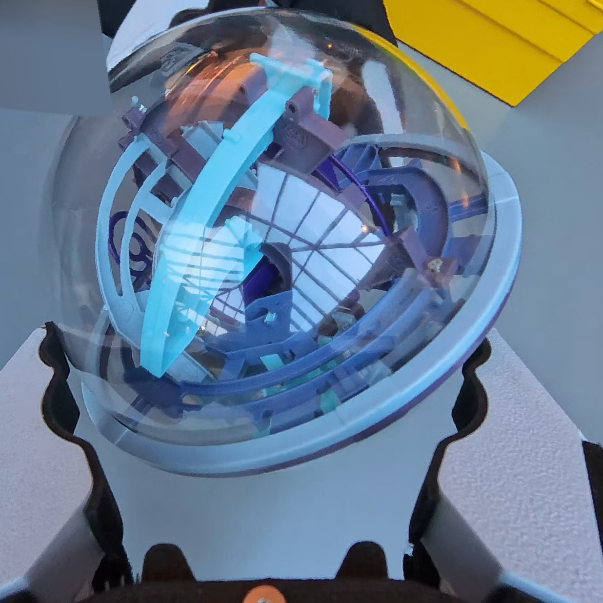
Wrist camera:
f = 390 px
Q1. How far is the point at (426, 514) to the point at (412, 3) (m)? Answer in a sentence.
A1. A string stretched from the point at (426, 514) to the point at (412, 3) would measure 0.429 m.

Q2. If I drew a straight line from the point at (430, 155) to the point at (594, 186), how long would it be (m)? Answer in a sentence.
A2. The straight-line distance between the point at (430, 155) and the point at (594, 186) is 0.387 m.

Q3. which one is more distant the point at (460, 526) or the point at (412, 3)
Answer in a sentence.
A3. From the camera's viewpoint, the farther of the point at (460, 526) and the point at (412, 3) is the point at (412, 3).

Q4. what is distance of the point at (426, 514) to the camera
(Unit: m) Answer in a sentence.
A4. The camera is separated from the point at (426, 514) by 0.072 m.

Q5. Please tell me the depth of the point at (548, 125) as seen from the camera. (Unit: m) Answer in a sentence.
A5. The camera sees the point at (548, 125) at a depth of 0.427 m.

